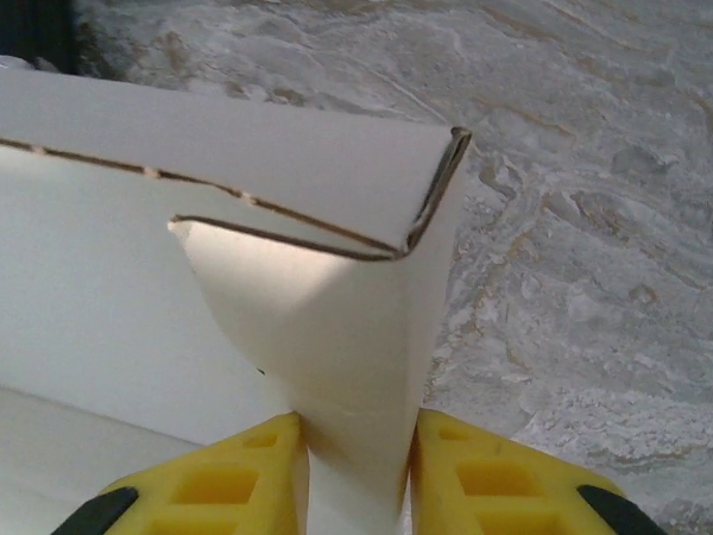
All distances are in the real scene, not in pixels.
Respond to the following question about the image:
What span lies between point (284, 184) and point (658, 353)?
0.271 meters

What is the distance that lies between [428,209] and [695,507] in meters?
0.285

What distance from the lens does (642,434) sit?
25.4cm

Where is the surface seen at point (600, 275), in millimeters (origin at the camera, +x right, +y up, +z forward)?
(141, -4, 268)

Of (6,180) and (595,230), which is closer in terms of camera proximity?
(6,180)

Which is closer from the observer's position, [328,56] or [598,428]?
[598,428]

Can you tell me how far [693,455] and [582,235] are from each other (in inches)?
5.16

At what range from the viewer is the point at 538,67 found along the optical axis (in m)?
0.289

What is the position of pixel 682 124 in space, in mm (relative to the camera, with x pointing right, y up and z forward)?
(195, 86, 275)

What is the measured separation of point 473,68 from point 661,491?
0.872 feet

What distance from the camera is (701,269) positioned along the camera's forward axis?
10.35 inches

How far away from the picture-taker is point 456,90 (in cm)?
29.1

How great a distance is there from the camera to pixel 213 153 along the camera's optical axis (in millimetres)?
70

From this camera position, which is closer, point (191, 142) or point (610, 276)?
point (191, 142)

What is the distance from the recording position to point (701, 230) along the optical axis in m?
0.266

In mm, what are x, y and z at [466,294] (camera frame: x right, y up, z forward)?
(64, -16, 274)

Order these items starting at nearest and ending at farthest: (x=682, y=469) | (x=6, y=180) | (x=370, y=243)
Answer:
(x=370, y=243) → (x=6, y=180) → (x=682, y=469)

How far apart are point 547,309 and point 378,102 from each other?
163 millimetres

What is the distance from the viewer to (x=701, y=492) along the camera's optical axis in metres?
0.247

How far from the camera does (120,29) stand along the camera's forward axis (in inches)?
12.64

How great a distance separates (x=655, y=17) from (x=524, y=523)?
33.7 cm

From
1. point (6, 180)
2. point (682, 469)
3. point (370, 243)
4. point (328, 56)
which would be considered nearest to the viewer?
point (370, 243)

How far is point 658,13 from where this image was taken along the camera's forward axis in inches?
11.26
